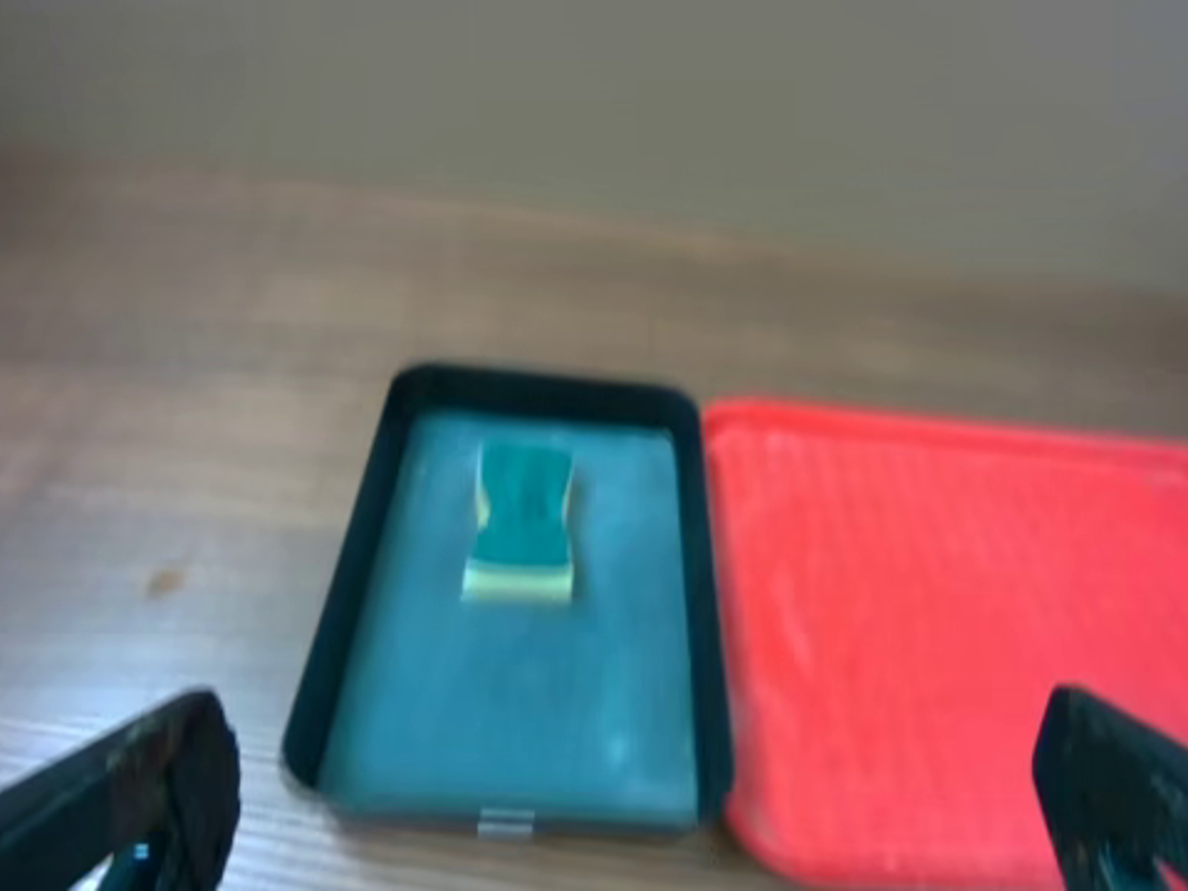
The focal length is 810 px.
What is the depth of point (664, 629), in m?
0.42
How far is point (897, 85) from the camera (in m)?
0.63
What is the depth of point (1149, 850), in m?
0.07
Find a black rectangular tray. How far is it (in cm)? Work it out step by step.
Position in the image: (491, 716)
Endpoints: (332, 584), (716, 623)
Apparent span = √((716 − 332)² + (623 − 584)²) = 386 px
Actual span ≈ 18.7 cm
Depth = focal length × actual span / apparent span = 810 × 18.7 / 386 = 39.2 cm
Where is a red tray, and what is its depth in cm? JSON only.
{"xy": [964, 560], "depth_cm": 48.3}
